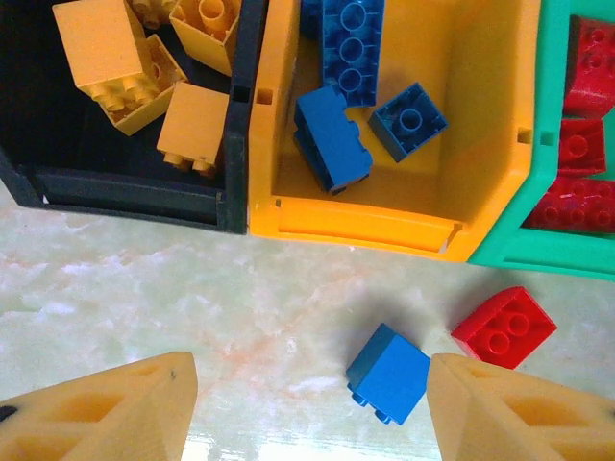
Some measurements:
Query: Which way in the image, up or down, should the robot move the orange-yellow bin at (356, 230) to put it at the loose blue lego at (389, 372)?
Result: down
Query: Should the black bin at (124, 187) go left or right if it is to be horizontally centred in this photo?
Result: right
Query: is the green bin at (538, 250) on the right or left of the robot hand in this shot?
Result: right
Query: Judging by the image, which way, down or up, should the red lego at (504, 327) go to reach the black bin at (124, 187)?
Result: up
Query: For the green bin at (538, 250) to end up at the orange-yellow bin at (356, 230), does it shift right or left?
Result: left
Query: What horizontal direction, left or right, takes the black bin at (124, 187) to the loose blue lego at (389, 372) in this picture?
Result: right
